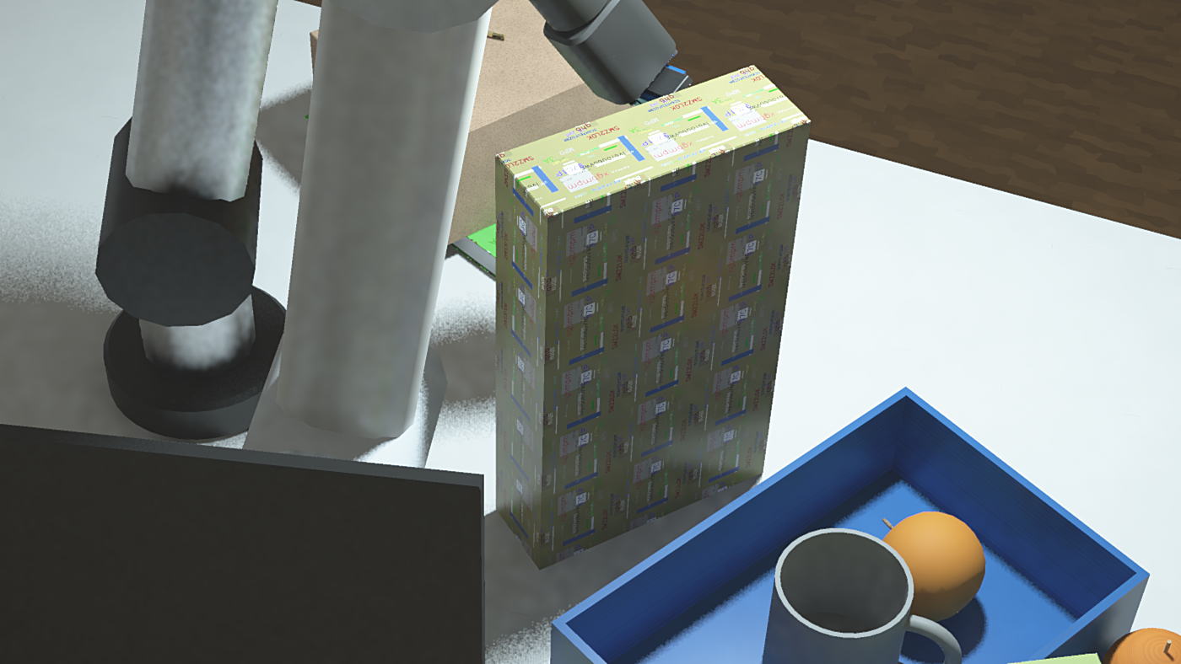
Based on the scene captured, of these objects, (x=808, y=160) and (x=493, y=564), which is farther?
(x=808, y=160)

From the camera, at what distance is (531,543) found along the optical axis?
1.330 metres

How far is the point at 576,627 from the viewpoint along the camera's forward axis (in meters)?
1.226

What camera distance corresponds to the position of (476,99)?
1.484 meters

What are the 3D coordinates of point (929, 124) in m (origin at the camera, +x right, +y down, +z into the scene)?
(0.433, -0.266, 2.681)

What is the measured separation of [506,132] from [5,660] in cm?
69.9

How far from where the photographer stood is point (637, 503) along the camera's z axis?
1.344m

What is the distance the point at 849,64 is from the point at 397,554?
2065 millimetres

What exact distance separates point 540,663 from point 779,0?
5.684ft

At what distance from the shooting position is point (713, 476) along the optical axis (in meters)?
1.371

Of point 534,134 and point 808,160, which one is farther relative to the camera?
point 808,160

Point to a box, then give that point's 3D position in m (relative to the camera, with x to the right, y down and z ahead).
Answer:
[641, 309], at (0.030, -0.013, 1.217)

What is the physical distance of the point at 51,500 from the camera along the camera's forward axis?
790mm

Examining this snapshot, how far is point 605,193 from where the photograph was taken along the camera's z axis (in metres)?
1.136

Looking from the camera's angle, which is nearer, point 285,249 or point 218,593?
point 218,593

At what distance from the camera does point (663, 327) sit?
48.77 inches

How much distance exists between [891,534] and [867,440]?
8.2cm

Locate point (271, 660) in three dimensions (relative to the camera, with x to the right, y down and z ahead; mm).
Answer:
(-129, 133, 847)
